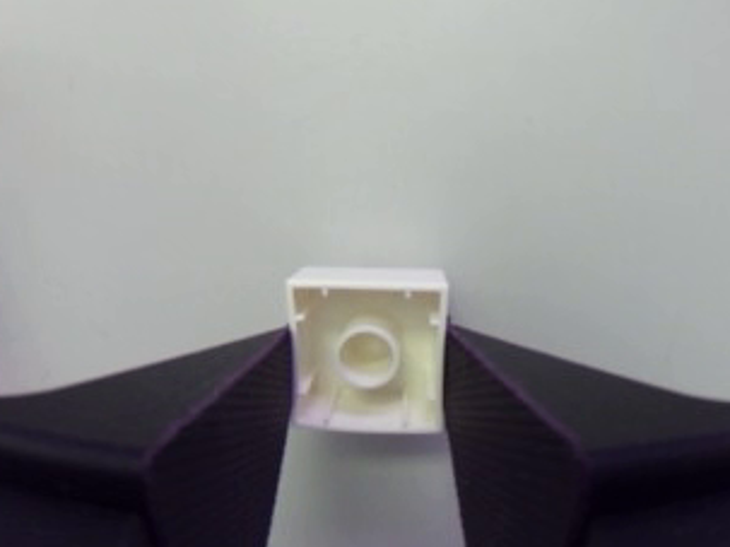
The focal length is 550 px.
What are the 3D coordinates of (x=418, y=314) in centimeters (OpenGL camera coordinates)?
(1.0, -0.8, -10.8)

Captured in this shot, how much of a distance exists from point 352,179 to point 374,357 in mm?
44

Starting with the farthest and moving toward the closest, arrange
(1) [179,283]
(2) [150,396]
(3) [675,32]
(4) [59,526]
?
(1) [179,283] → (3) [675,32] → (2) [150,396] → (4) [59,526]

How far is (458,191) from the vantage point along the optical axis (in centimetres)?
12.4

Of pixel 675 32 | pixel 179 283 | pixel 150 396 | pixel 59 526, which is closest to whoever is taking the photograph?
pixel 59 526

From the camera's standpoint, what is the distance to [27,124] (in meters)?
0.144

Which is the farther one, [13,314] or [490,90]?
[13,314]

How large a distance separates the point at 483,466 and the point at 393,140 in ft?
0.254

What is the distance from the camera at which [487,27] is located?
11.7 centimetres

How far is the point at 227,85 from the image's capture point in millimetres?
130

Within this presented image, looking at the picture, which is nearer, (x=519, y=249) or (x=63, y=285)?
(x=519, y=249)

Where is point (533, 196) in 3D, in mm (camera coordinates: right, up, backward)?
(39, 17, -121)

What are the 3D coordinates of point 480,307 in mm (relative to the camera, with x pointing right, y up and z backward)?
(27, -8, -127)

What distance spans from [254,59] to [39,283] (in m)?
0.098

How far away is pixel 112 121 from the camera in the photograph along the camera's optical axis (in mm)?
138

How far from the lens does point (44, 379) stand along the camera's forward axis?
0.513 feet

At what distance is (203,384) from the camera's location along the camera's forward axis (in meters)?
0.067

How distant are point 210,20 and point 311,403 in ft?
0.325

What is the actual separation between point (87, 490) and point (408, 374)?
3.02 inches

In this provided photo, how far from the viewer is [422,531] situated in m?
0.139

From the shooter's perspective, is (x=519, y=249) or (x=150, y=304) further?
(x=150, y=304)

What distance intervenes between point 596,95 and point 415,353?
0.072m

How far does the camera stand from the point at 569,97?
116mm
